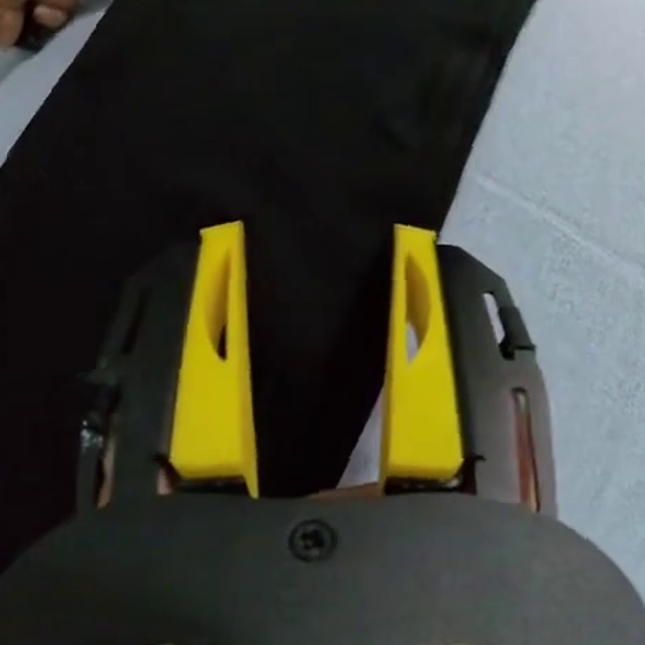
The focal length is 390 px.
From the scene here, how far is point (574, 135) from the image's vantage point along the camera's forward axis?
0.223 meters

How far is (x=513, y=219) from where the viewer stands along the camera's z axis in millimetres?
213

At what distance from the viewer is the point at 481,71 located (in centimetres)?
22.3

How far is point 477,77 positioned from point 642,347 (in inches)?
8.35

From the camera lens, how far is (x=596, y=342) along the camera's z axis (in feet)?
0.651

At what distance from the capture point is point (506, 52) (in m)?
0.230

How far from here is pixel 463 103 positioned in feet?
0.712

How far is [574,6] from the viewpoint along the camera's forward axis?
0.819 ft

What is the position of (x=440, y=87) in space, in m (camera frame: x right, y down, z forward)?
(0.080, -0.151, 0.215)

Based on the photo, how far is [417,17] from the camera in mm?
218

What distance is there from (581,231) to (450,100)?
12.0 centimetres

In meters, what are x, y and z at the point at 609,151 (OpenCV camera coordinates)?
(0.214, -0.115, 0.221)

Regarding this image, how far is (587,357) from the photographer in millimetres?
197

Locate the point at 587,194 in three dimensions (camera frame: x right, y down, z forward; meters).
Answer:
(0.179, -0.078, 0.215)
